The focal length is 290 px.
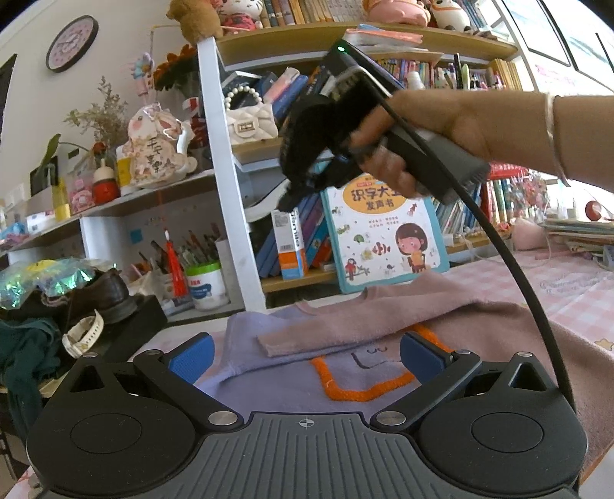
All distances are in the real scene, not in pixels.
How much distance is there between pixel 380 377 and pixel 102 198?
694mm

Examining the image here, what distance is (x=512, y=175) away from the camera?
661 millimetres

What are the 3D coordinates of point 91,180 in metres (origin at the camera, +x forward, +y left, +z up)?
(0.545, 0.542, 0.212)

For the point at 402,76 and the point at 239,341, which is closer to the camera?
the point at 239,341

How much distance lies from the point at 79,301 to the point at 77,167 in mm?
629

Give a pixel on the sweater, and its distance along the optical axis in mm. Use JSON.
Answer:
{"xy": [345, 369], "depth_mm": 270}

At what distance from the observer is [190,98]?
0.667 meters

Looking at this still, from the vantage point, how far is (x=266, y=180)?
786mm

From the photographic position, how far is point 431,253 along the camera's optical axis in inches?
22.55

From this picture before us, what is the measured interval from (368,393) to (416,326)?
0.136 meters

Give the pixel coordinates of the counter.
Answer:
[557,280]

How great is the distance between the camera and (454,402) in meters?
0.061

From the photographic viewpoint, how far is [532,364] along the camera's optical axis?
68 millimetres

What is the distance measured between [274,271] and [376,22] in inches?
26.43

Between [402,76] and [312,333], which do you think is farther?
[402,76]

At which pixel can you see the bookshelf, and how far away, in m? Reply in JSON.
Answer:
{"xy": [226, 184], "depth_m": 0.524}

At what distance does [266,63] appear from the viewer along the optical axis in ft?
1.994

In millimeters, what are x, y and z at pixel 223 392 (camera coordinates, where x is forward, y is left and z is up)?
(266, 87, -132)

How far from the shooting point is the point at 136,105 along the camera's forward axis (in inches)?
25.17

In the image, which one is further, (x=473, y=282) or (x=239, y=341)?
(x=473, y=282)
